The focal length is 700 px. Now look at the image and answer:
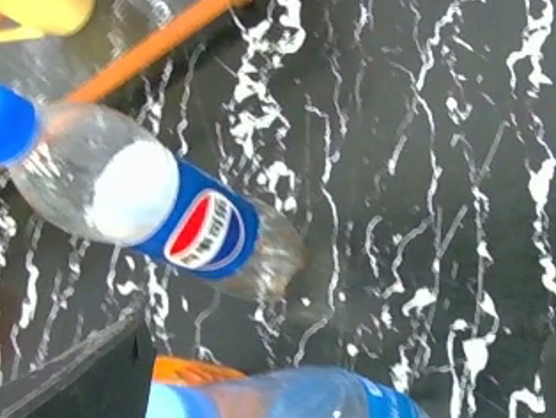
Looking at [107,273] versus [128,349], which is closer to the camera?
[128,349]

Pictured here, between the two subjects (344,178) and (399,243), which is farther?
(344,178)

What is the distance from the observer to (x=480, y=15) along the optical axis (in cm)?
46.6

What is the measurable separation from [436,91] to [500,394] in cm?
20.4

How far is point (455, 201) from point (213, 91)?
23.5cm

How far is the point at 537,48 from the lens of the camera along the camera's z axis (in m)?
0.43

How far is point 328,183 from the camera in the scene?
48.5 cm

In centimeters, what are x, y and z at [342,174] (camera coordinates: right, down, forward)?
(4.5, -2.3, 48.1)

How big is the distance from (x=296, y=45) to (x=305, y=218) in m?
0.14

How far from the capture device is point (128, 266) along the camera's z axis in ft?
1.83

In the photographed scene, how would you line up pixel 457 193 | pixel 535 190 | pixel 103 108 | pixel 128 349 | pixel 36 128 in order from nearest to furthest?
pixel 128 349
pixel 36 128
pixel 103 108
pixel 535 190
pixel 457 193

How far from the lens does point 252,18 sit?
0.58 meters

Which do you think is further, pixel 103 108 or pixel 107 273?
pixel 107 273

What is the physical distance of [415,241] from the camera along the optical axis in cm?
43.5

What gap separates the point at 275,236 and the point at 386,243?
0.07m

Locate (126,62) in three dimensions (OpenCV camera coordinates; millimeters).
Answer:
(-125, -121, 605)

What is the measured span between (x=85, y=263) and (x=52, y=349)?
0.07 m

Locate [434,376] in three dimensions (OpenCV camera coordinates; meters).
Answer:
(0.093, 0.099, 0.399)

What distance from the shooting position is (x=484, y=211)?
0.42m

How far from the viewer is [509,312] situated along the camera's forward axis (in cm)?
38.8

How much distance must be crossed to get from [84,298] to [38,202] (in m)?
0.26

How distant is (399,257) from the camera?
0.44 m

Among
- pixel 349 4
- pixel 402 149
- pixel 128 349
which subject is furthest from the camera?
pixel 349 4
